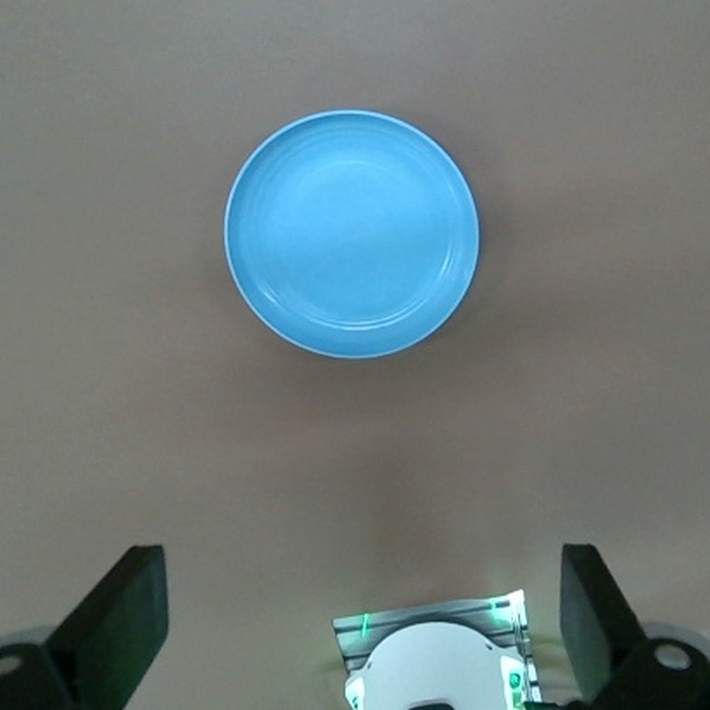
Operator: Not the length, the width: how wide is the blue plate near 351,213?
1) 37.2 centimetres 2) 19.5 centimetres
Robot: 2)
